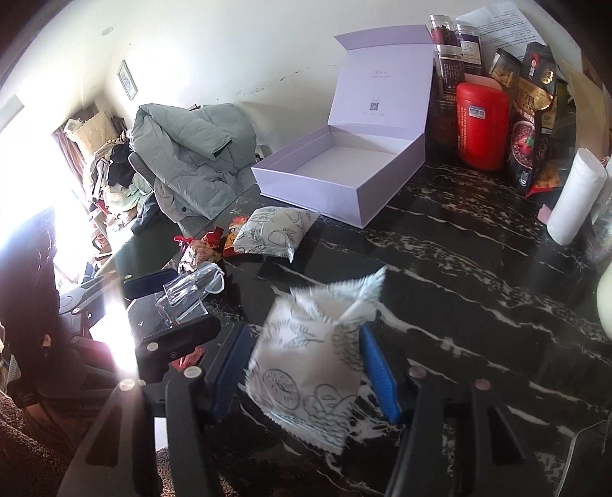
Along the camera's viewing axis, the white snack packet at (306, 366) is 101mm out.
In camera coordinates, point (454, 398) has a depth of 62mm.
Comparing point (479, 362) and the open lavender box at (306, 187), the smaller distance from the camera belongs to point (479, 362).
